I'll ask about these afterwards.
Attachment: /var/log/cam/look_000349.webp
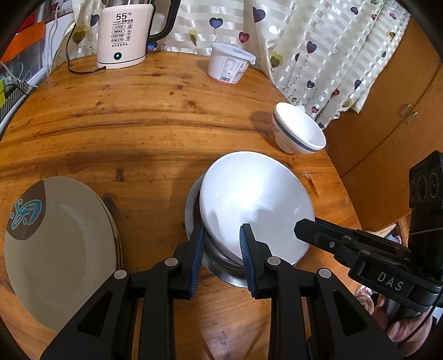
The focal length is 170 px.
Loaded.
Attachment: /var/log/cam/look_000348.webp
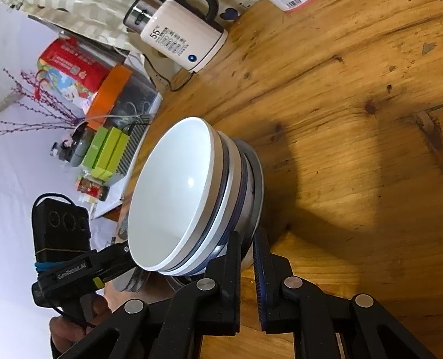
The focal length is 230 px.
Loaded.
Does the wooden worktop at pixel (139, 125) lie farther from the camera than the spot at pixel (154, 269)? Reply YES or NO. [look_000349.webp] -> YES
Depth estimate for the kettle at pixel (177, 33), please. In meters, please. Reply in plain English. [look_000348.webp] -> Its depth is about 0.436 m.
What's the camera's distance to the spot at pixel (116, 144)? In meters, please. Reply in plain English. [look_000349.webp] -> It's 0.192 m away.
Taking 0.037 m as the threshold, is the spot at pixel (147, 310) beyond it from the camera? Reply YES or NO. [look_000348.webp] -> YES
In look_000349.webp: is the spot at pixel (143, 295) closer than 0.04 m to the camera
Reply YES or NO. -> NO
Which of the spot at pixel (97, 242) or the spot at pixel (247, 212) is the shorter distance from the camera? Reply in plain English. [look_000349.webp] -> Should be the spot at pixel (97, 242).
